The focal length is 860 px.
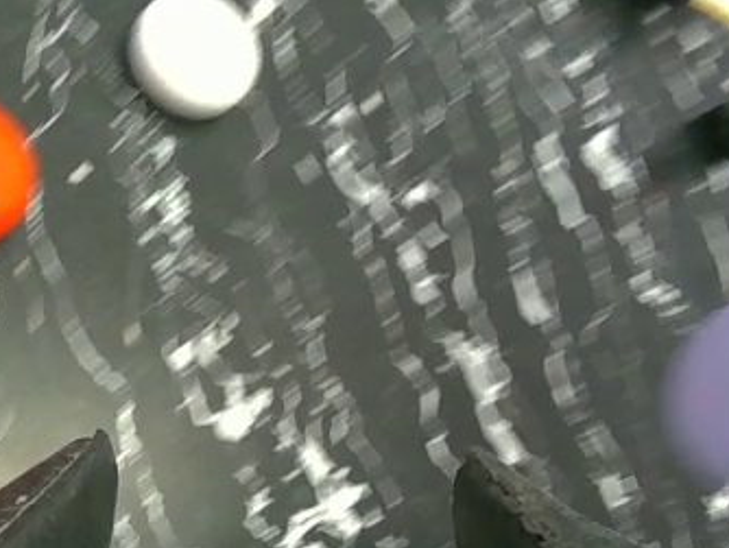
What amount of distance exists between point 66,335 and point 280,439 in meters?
0.086

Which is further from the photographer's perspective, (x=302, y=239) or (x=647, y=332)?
(x=647, y=332)

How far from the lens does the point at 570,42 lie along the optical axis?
0.537 metres

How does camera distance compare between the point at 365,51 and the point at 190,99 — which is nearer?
the point at 190,99

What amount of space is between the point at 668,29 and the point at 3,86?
48.1 centimetres

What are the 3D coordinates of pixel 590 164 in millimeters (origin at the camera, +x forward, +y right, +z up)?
(502, 126, 60)

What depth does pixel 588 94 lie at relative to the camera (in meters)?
0.528

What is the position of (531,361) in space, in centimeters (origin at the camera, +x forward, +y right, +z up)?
(41.1, 7.8, -4.2)

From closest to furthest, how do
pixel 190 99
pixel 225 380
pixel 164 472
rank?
1. pixel 164 472
2. pixel 225 380
3. pixel 190 99

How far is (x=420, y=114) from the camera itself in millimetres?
426

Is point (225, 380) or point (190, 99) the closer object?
point (225, 380)

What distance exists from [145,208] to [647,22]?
423 mm

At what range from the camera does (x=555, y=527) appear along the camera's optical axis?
0.102 m

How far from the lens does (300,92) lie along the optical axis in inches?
15.01

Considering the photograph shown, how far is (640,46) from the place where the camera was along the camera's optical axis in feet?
1.931

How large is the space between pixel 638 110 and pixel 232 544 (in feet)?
1.304

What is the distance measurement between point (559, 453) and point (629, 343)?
92mm

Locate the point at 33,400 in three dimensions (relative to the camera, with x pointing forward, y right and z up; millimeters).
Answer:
(259, -104, -40)

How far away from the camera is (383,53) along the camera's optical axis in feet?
1.400

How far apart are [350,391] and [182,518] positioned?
0.090 m

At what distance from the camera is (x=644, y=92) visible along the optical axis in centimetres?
57.1

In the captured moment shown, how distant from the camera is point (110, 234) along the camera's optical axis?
298 mm

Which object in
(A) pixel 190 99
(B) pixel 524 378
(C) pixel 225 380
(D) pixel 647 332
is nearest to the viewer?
(C) pixel 225 380
